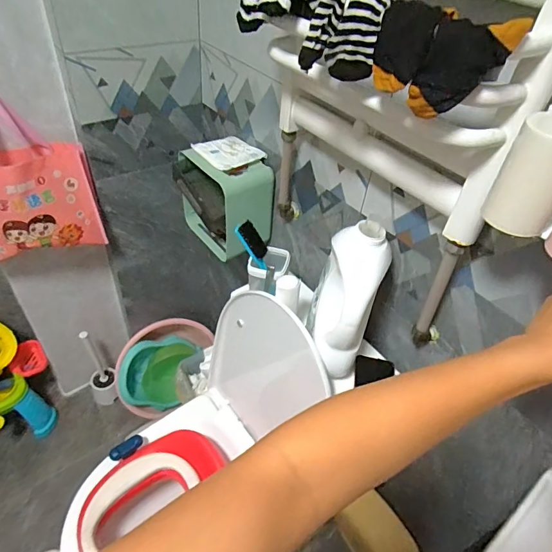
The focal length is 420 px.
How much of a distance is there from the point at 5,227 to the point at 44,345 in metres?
0.52

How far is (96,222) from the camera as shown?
1.01 metres

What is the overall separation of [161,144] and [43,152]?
262mm

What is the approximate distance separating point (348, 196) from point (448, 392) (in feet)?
1.76

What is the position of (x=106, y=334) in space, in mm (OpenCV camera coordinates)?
(-542, 186, 1345)

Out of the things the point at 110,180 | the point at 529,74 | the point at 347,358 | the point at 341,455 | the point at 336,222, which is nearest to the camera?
the point at 341,455

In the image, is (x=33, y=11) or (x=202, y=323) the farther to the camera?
(x=202, y=323)

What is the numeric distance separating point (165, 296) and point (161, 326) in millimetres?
95

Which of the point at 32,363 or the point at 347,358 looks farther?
the point at 32,363

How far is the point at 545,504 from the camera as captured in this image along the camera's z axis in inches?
24.03

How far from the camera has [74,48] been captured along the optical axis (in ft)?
2.72

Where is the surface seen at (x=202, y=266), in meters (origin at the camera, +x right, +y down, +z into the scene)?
(-0.235, -0.030, 1.342)

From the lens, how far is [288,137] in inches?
30.97

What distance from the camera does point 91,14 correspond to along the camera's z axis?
32.35 inches

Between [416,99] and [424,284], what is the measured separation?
1.213 feet

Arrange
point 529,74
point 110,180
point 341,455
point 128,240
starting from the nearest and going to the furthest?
point 341,455 < point 529,74 < point 110,180 < point 128,240

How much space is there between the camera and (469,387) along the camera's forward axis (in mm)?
305

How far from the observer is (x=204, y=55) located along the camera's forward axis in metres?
0.95

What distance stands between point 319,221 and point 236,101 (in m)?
0.33

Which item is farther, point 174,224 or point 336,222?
point 174,224

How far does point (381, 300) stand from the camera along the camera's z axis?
0.81 meters

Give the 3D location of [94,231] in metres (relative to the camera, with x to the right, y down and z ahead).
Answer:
(-0.444, -0.108, 1.026)

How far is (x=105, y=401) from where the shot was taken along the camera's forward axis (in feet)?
4.62
